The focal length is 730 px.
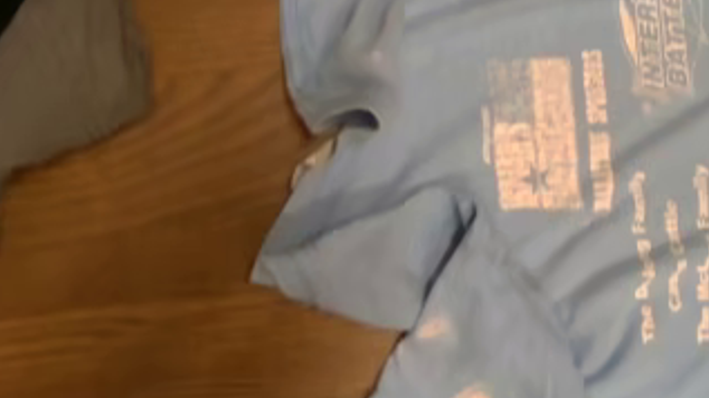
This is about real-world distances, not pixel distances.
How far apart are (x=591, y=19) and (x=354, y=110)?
15.3 cm

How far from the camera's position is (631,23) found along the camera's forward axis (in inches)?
16.81

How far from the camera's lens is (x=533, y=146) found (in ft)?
1.388

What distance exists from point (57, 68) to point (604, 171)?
0.303 meters

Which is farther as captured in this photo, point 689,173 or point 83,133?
point 689,173

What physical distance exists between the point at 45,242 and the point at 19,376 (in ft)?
0.245

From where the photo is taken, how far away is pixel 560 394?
42.0 centimetres

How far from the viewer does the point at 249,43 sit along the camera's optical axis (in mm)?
417

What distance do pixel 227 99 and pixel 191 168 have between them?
0.044 m

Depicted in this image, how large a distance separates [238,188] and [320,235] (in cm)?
5.3

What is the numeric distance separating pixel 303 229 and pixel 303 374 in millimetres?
83

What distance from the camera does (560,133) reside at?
1.390ft

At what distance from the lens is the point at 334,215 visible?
1.370 feet

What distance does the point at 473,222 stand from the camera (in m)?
0.420

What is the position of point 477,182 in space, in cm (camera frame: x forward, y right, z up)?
(42.1, 7.2, 1.0)

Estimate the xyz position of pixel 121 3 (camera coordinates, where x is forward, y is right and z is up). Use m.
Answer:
(0.390, -0.121, 0.102)

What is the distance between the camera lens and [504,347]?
0.419 m

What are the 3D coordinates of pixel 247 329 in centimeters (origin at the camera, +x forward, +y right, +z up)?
(41.5, -6.0, -7.4)

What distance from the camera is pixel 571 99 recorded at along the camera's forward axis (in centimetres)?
42.4

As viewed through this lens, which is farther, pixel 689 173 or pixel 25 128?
pixel 689 173
